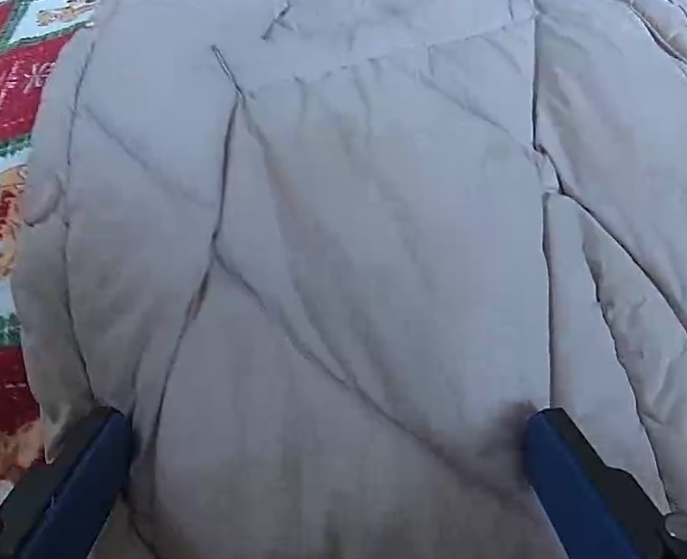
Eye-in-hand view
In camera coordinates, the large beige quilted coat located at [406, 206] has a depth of 138 millimetres.
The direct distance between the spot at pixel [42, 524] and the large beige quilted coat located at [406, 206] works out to 111 millimetres.
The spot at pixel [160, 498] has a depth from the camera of 100 millimetres.
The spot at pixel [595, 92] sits 169 millimetres from the camera.
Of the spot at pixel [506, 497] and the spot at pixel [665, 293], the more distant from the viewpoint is the spot at pixel [665, 293].
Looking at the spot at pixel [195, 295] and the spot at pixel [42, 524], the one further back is the spot at pixel [195, 295].
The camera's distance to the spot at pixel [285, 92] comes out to 161 millimetres.
